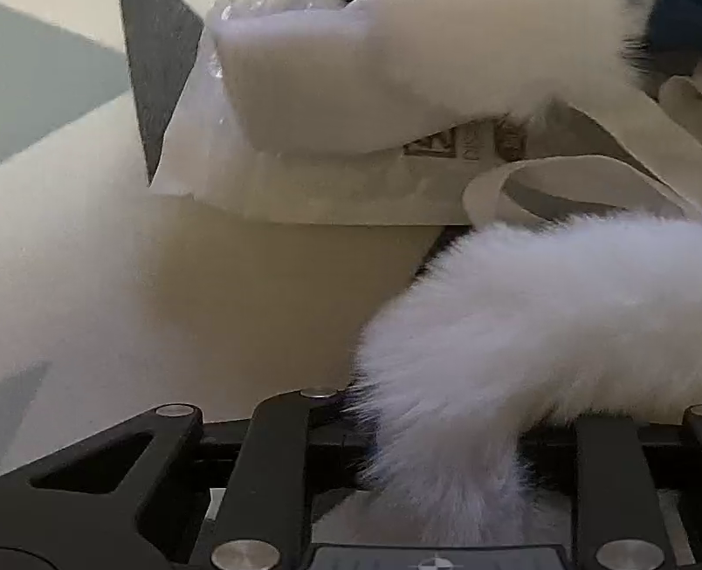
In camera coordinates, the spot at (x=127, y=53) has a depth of 22 cm.
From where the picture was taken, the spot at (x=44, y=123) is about 20 cm away.
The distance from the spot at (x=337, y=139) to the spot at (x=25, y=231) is 10 cm.
